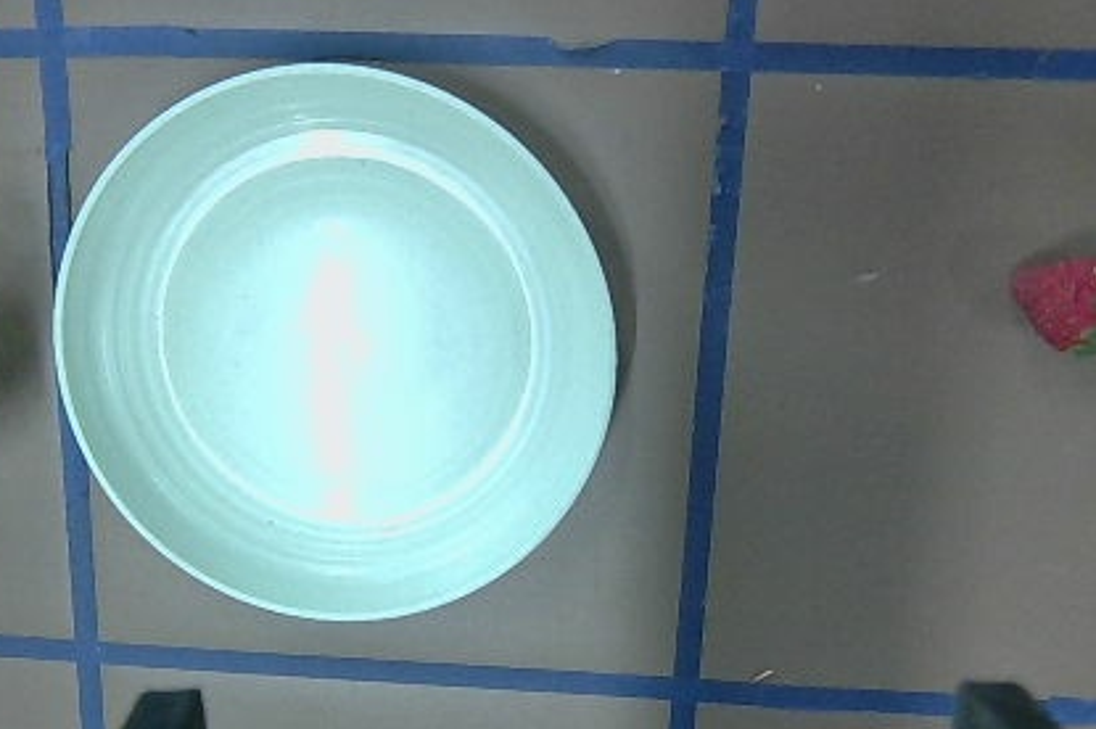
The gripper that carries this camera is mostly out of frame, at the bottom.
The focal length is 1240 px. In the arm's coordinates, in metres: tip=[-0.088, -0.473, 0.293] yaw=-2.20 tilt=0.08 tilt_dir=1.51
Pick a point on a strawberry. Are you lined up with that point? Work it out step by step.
Strawberry: at (1076, 297)
Spot straight below the gripper: (591, 328)
Gap right in the picture ≈ 0.158 m
Gap up in the picture ≈ 0.011 m
Picture right, in the arm's axes = (cos(yaw), sin(yaw)) = (cos(-2.20), sin(-2.20)) = (-0.589, -0.808)
Picture up, in the arm's axes = (-sin(yaw), cos(yaw)) = (0.808, -0.589)
Move = gap right × picture right + gap up × picture up = 0.158 × (-0.589, -0.808) + 0.011 × (0.808, -0.589) = (-0.084, -0.134) m
Target = tip + move = (-0.088, -0.473) + (-0.084, -0.134) = (-0.172, -0.607) m
Distance to move = √((-0.084)² + (-0.134)²) = 0.158 m
Lined up (within 0.02 m)? 0.158 ≥ 0.02, so no
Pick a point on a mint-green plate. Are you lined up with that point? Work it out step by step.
Mint-green plate: at (336, 323)
Spot straight below the gripper: (591, 328)
Gap right in the picture ≈ -0.091 m
Gap up in the picture ≈ -0.001 m
Picture right, in the arm's axes = (cos(yaw), sin(yaw)) = (cos(-2.20), sin(-2.20)) = (-0.589, -0.808)
Picture up, in the arm's axes = (-sin(yaw), cos(yaw)) = (0.808, -0.589)
Move = gap right × picture right + gap up × picture up = -0.091 × (-0.589, -0.808) + (-0.001) × (0.808, -0.589) = (0.053, 0.074) m
Target = tip + move = (-0.088, -0.473) + (0.053, 0.074) = (-0.035, -0.399) m
Distance to move = √(0.053² + 0.074²) = 0.091 m
Lined up (within 0.02 m)? 0.091 ≥ 0.02, so no
